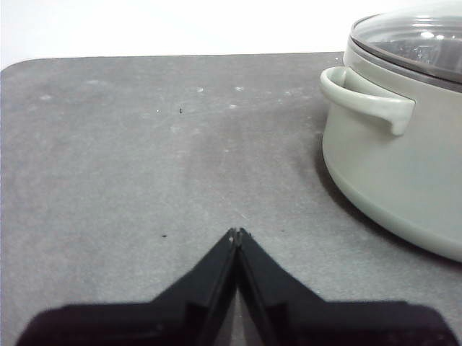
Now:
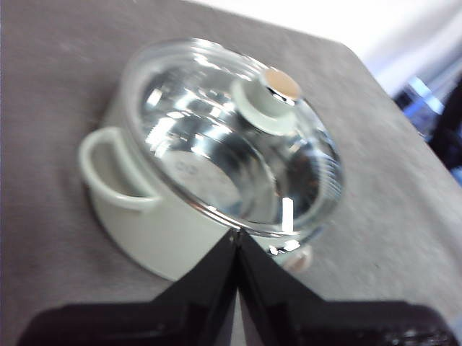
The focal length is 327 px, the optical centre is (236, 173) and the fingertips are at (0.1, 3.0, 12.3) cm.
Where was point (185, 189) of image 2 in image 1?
[446, 73]
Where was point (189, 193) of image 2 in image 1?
[452, 75]
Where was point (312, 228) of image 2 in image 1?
out of view
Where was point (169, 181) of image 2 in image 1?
[423, 72]
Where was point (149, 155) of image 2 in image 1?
[391, 57]
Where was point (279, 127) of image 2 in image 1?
out of view
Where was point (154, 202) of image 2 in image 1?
[407, 107]
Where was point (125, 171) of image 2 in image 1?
[365, 88]
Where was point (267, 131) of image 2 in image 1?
out of view
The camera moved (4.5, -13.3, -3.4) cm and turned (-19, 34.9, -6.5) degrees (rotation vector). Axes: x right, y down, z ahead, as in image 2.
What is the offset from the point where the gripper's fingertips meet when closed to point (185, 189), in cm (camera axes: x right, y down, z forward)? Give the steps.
Match in image 1: (446, 73)
Lens distortion: small
Without the rotation = (446, 73) rotated by (19, -34.9, 6.5) degrees = (249, -19)
Shift in y = -19 - 189 = -208 px
Pixels from centre = -19 - 173 = -192 px
Depth = (focal length × move down - pixels from centre × move ahead) / shift = (327 × (-13.3) - (-192) × (-3.4)) / (-208) = (-4349.1 - 652.8) / (-208) = -5001.9 / (-208) = 24.0 cm
Right of the camera = (x - centre x) × depth / focal length = (185 - 236) × 24.0 / 327 = -3.7 cm
Down from the camera = (y - centre y) × depth / focal length = (189 - 173) × 24.0 / 327 = 1.2 cm
Offset = (right, down, depth) - fingertips = (-3.7, 1.2, 24.0) - (0.1, 3.0, 12.3) = (-3.8, -1.8, 11.7) cm
Would closing now pinch that exact spot? no
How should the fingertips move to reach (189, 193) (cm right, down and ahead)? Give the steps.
Match in image 1: (452, 75)
Lens distortion: small
Without the rotation = (452, 75) rotated by (19, -34.9, 6.5) degrees = (253, -15)
Shift in y = -15 - 193 = -208 px
Pixels from centre = -15 - 173 = -188 px
Depth = (focal length × move down - pixels from centre × move ahead) / shift = (327 × (-13.3) - (-188) × (-3.4)) / (-208) = (-4349.1 - 639.2) / (-208) = -4988.3 / (-208) = 24.0 cm
Right of the camera = (x - centre x) × depth / focal length = (189 - 236) × 24.0 / 327 = -3.4 cm
Down from the camera = (y - centre y) × depth / focal length = (193 - 173) × 24.0 / 327 = 1.5 cm
Offset = (right, down, depth) - fingertips = (-3.4, 1.5, 24.0) - (0.1, 3.0, 12.3) = (-3.5, -1.5, 11.7) cm
Would closing now pinch that exact spot? no
